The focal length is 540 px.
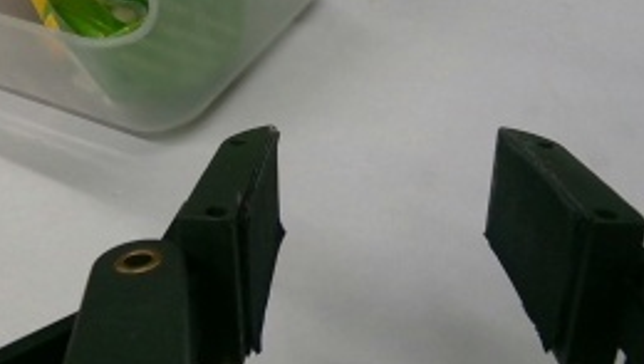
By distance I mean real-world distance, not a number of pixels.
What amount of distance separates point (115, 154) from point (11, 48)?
55 millimetres

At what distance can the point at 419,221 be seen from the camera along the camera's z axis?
0.562ft

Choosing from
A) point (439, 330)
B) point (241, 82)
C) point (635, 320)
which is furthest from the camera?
point (241, 82)

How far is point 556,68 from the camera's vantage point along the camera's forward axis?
0.213 m

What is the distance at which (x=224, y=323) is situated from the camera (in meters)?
0.072

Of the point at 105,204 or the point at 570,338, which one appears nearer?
the point at 570,338

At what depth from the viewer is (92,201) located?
19.4 centimetres

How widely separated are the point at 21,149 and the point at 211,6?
10.0cm

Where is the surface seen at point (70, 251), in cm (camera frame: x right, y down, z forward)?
(-8.2, 2.3, 18.0)

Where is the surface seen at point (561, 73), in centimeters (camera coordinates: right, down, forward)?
(9.6, -4.4, 21.1)

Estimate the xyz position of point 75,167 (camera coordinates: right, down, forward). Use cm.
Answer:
(-9.4, -0.6, 20.8)

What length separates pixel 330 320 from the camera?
0.152 m

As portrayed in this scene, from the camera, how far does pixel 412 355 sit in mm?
143

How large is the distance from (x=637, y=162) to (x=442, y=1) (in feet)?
0.405

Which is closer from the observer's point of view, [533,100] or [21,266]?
[21,266]

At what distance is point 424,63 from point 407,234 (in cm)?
8.9

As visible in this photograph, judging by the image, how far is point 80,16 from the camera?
173mm

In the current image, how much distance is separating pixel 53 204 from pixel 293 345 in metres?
0.106

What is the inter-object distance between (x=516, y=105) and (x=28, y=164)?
0.190m

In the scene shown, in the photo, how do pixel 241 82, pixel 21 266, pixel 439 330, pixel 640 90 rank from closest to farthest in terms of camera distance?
1. pixel 439 330
2. pixel 21 266
3. pixel 640 90
4. pixel 241 82

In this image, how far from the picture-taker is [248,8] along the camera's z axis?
8.33 inches

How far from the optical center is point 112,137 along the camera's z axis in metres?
0.217
